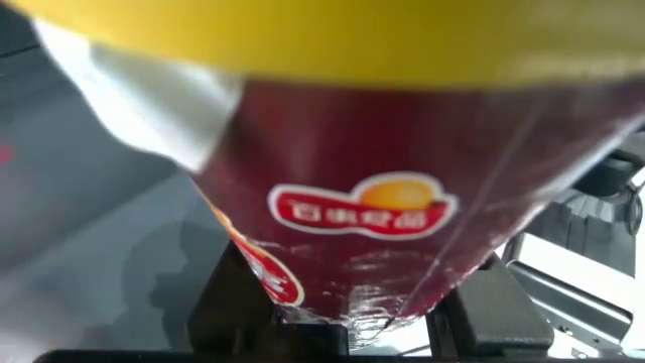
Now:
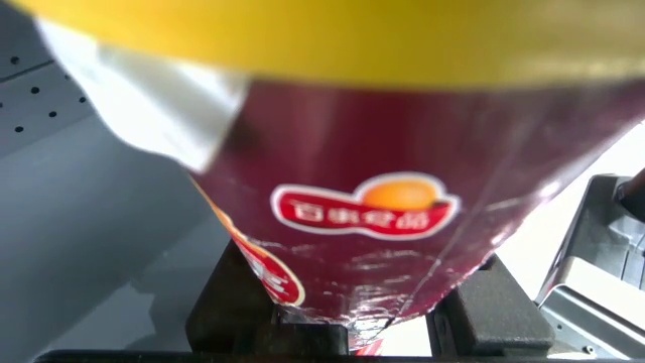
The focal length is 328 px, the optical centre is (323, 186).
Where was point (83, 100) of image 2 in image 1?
hidden
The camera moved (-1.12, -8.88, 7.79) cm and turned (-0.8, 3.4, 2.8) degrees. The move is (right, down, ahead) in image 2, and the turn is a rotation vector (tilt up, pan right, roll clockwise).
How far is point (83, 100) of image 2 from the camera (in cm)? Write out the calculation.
Same point in image 1: hidden, so can't triangulate
Estimated depth ≈ 27.5 cm
